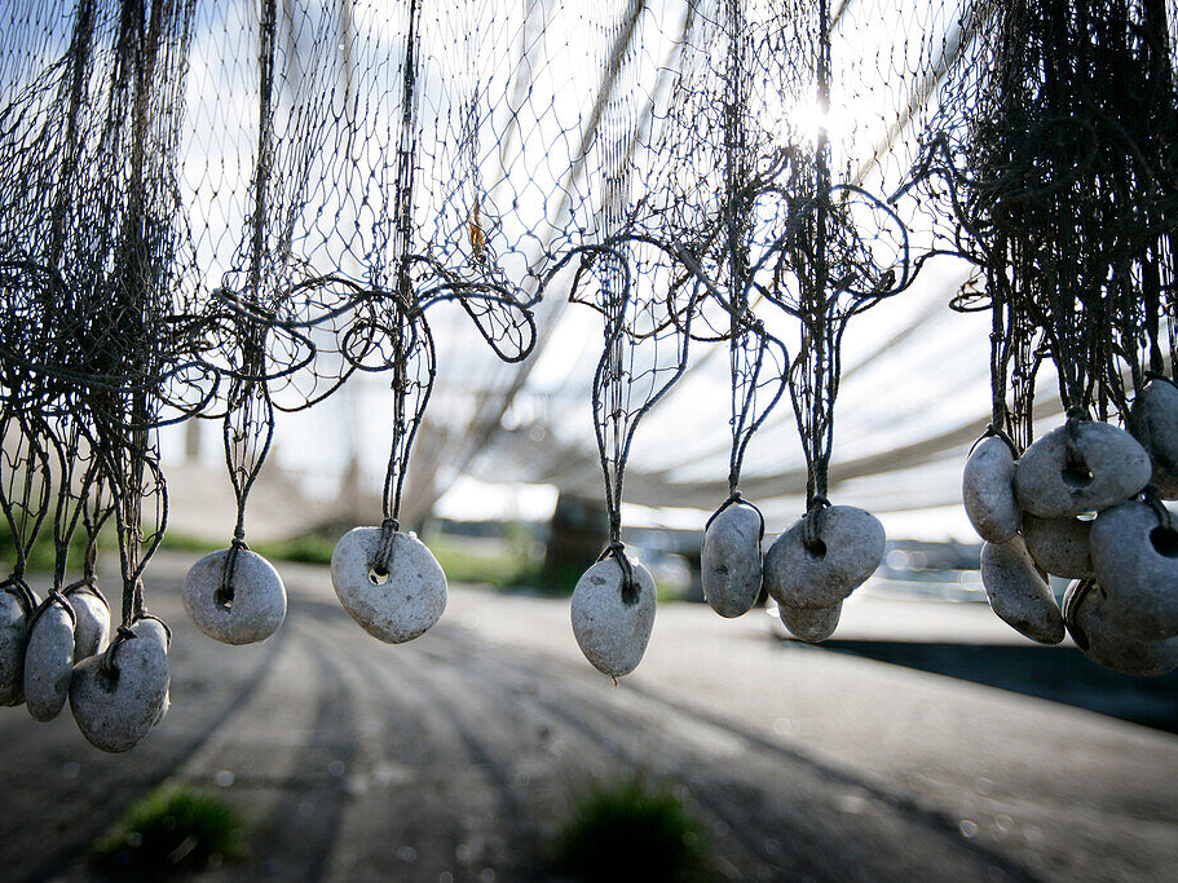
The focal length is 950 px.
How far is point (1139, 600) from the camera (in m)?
0.40
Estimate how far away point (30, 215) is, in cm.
53.9
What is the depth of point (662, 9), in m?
0.56
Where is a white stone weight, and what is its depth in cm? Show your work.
Location: (1080, 471)
Edges: (1014, 485), (1147, 455)
Size in the image = √((1147 − 1014)² + (485 − 455)²) = 136 px
True size ≈ 6.1 cm
Depth = focal length × true size / size in the image = 950 × 6.1 / 136 = 42.6 cm
